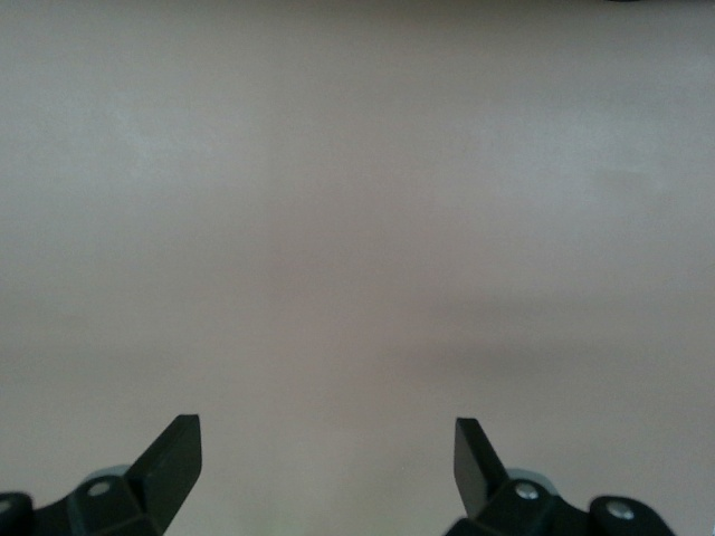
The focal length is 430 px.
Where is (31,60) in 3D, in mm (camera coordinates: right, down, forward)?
(-419, -267, 547)

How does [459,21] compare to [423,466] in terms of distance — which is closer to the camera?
[459,21]

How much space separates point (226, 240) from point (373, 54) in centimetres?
32.0

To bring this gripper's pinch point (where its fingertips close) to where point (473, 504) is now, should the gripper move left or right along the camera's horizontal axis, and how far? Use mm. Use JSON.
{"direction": "right", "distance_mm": 45}

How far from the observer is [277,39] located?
1.842ft

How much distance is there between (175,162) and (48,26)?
223 millimetres

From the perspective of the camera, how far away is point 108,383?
61.6 centimetres

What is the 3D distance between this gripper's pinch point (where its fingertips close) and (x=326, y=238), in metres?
0.455

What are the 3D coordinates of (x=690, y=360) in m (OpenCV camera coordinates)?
(0.515, 0.141, 0.667)

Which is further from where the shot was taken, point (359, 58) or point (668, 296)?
point (668, 296)

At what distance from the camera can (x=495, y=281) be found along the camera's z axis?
63.0 centimetres

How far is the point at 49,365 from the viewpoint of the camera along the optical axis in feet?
1.989

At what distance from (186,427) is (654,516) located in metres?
0.130

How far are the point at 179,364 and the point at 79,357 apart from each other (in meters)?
0.139

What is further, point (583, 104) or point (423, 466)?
point (423, 466)

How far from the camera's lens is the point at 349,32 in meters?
0.566

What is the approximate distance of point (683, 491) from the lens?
701mm

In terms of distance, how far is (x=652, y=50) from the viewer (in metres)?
0.593

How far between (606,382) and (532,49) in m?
0.503

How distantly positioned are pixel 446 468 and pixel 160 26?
0.745m

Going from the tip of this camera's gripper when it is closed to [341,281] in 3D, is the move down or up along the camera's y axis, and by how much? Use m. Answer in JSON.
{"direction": "up", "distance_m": 0.042}

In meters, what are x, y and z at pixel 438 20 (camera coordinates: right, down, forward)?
(0.104, -0.332, 0.571)

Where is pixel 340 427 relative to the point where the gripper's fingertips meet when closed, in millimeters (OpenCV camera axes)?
(-20, 177, 484)

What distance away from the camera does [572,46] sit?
0.586 meters

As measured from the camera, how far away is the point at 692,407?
0.679m
